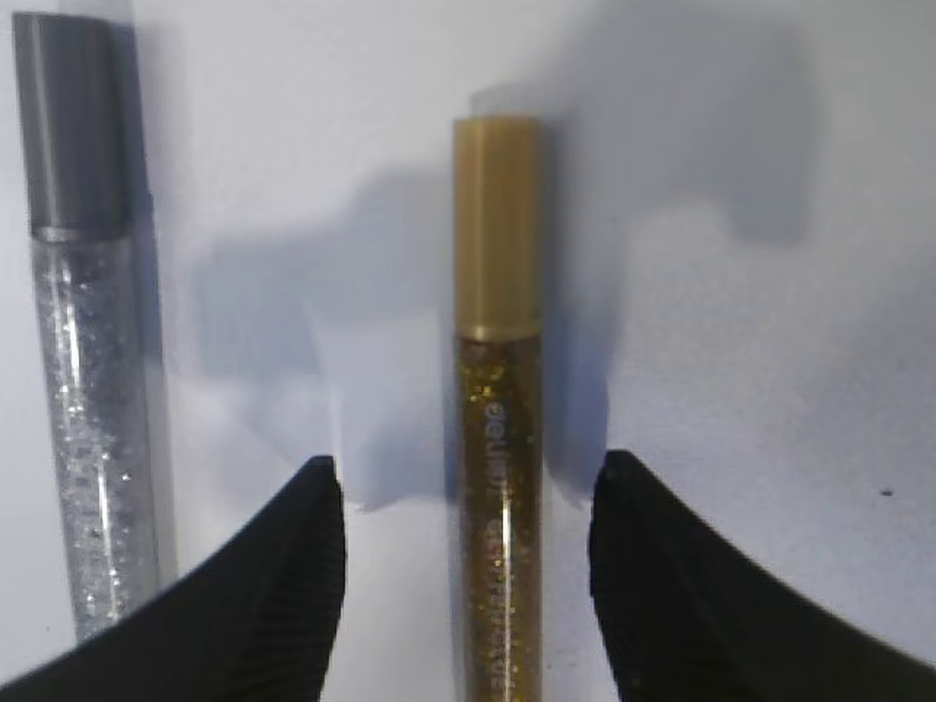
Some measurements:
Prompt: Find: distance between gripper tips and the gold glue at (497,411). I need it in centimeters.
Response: 1.6 cm

